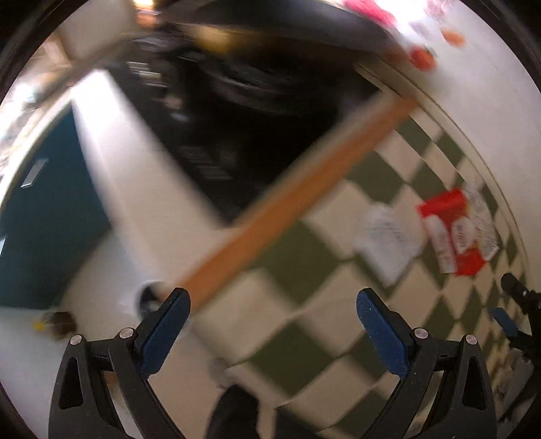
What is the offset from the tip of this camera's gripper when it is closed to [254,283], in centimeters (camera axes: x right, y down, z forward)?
(-1.6, 2.1, 7.3)

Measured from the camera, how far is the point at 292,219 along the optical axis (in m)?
0.224

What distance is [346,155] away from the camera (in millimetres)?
246

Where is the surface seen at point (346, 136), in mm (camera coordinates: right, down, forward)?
(106, -127, 255)

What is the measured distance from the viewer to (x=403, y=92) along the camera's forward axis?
306mm

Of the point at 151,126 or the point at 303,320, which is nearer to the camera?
the point at 303,320

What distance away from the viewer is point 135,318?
2.609 ft

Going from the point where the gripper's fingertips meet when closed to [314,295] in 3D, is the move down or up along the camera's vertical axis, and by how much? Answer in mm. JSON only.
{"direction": "down", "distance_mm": 36}

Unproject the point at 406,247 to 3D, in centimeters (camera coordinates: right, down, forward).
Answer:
(16.8, 2.4, 21.7)

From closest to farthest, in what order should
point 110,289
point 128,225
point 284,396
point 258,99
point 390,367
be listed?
point 390,367 < point 284,396 < point 128,225 < point 258,99 < point 110,289

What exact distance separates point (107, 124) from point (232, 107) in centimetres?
24.4

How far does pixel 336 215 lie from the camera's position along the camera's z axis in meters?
0.225

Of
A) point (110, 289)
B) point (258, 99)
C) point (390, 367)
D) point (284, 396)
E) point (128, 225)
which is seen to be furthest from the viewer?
point (110, 289)

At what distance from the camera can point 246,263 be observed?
0.208 metres

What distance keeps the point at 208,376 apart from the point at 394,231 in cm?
96.0

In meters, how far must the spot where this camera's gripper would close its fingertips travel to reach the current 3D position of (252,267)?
0.079

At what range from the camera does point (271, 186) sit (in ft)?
0.760

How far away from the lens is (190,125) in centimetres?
25.3

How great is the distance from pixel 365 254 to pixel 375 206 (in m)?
0.061

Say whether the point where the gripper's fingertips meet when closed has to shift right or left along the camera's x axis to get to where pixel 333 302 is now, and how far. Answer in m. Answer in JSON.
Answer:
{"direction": "right", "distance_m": 0.068}

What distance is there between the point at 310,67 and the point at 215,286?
300mm

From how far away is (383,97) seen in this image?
29.5 cm

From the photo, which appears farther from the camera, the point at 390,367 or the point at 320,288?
the point at 320,288

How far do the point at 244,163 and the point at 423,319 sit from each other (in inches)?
11.95

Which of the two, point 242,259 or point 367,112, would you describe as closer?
point 242,259

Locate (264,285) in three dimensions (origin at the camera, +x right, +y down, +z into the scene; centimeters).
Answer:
(-0.6, 5.8, 20.4)

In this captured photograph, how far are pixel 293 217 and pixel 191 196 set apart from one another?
0.391 feet
